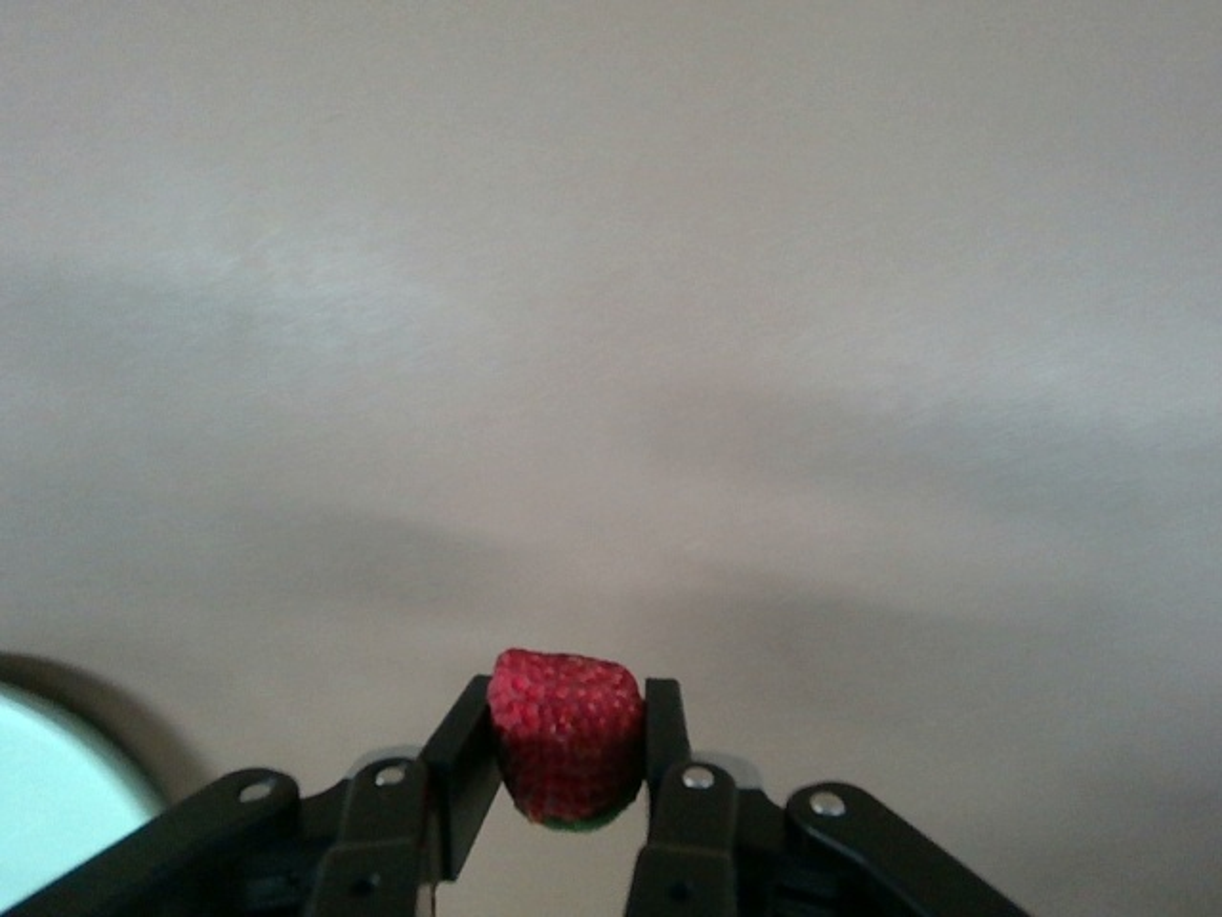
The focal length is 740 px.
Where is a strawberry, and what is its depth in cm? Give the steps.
Position in the image: (566, 711)
Edges: (562, 825), (568, 654)
Size in the image = √((568 − 562)² + (825 − 654)²) = 171 px
Real size ≈ 3.0 cm
Depth = focal length × real size ÷ size in the image = 740 × 3.0 ÷ 171 = 13.0 cm
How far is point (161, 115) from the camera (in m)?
0.25
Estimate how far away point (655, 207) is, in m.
0.25
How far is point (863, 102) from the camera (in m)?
0.24
